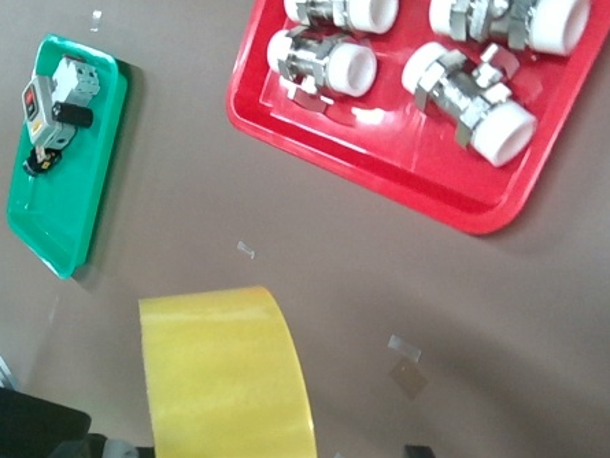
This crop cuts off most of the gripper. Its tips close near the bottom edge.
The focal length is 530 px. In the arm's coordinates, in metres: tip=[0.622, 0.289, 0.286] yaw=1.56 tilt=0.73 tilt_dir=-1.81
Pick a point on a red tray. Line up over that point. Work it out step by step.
Red tray: pixel (373, 139)
Where the gripper would land: (289, 443)
Offset right in the image ≈ -0.130 m (measured in the arm's xy plane; from this camera angle, the point appears right of the landing spot)
Offset up in the image ≈ 0.181 m
Image right, in the arm's axes = (cos(yaw), sin(yaw)) = (cos(1.56), sin(1.56)) = (0.011, 1.000)
Image up, in the arm's axes = (-sin(yaw), cos(yaw)) = (-1.000, 0.011)
Move = offset right × image right + offset up × image up = -0.130 × (0.011, 1.000) + 0.181 × (-1.000, 0.011) = (-0.182, -0.128) m
Goal = tip + move = (0.622, 0.289) + (-0.182, -0.128) = (0.440, 0.161) m
Length of the move = √((-0.182)² + (-0.128)²) = 0.223 m
Lined up before moving (within 0.02 m)? 0.223 ≥ 0.02, so no
